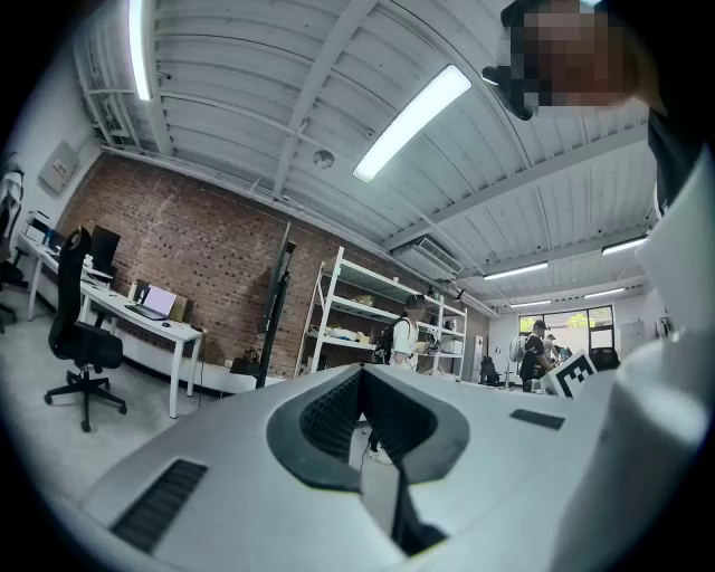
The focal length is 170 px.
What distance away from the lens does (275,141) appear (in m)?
1.48

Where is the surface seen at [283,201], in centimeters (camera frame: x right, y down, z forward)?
(-103.5, -116.0, 212.0)

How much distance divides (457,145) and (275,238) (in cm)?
236.5

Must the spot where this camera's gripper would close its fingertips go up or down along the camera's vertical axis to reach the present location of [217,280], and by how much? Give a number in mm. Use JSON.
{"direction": "up", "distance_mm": 89}

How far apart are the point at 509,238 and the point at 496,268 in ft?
2.89

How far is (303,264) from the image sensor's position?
7.367 ft

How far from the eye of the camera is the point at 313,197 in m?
2.32

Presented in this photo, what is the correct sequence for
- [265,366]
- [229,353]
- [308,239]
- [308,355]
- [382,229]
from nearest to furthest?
[265,366], [229,353], [308,355], [308,239], [382,229]

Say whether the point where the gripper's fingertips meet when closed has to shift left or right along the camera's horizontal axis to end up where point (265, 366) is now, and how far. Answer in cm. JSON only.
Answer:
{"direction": "left", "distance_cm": 78.5}

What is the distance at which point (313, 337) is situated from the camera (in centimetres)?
213.1

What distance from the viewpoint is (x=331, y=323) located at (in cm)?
229.9

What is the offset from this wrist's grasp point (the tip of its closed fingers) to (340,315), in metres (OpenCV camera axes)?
(-0.249, 0.402, 2.278)

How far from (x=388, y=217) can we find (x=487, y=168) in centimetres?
148.1

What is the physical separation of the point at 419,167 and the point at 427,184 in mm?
266

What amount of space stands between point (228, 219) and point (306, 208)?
1076mm

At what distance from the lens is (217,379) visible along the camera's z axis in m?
1.45

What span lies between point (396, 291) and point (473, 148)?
1973 mm

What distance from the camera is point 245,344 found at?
171.2 cm

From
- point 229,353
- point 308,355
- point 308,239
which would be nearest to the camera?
point 229,353

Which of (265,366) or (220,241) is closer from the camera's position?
(265,366)

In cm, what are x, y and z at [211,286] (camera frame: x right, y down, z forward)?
(-169.5, 3.0, 161.1)

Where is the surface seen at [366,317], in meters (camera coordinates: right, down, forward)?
(0.157, 0.529, 2.592)

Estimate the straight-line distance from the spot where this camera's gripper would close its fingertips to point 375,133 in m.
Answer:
1.93

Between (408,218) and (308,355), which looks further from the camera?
(408,218)

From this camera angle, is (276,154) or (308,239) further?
(308,239)

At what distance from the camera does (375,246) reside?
275.5 cm

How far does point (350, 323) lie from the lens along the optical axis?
8.033ft
